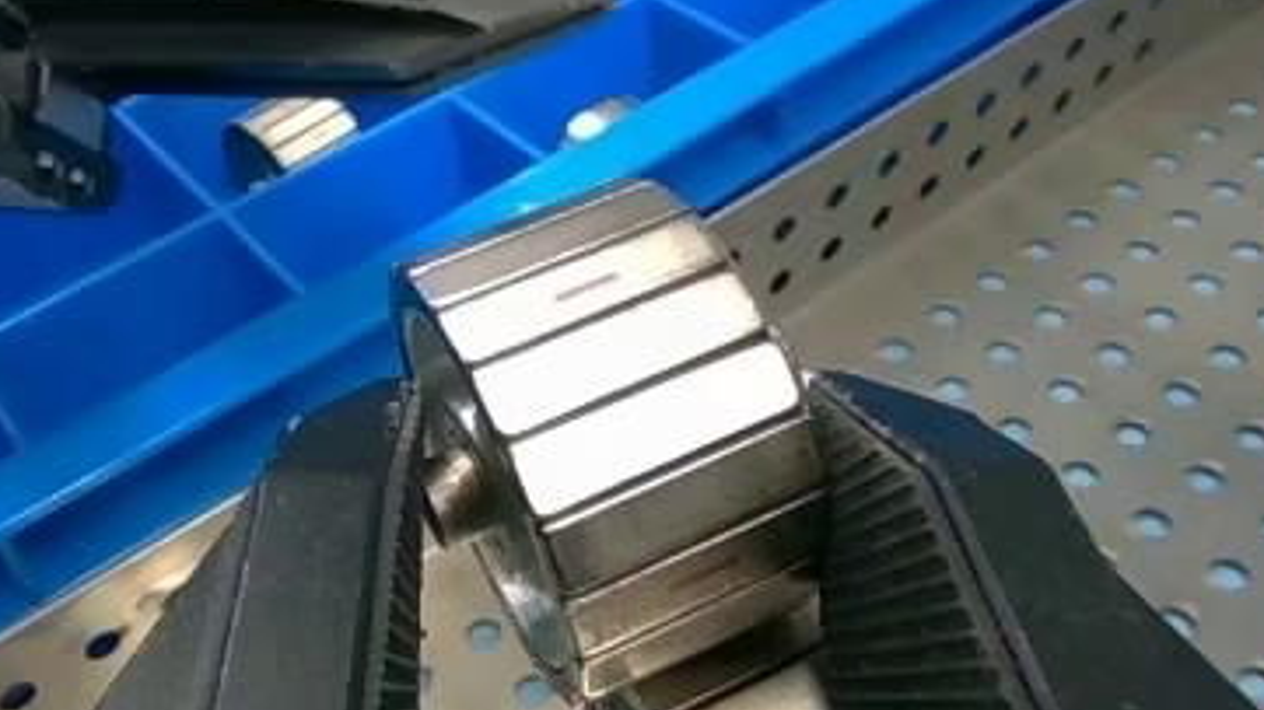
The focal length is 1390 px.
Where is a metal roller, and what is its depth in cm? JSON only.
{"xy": [624, 463], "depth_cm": 8.9}
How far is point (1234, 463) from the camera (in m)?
0.254
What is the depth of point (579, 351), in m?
0.095
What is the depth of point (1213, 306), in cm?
28.2
